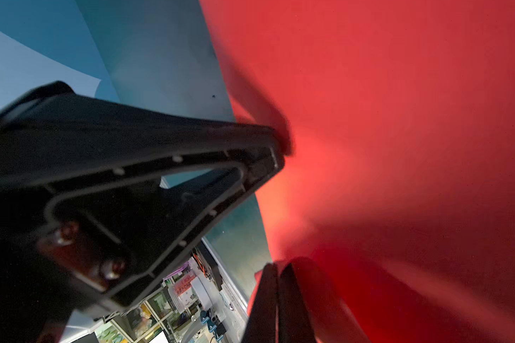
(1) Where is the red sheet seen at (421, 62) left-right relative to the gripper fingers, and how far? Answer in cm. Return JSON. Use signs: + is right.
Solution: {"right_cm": 2.7}
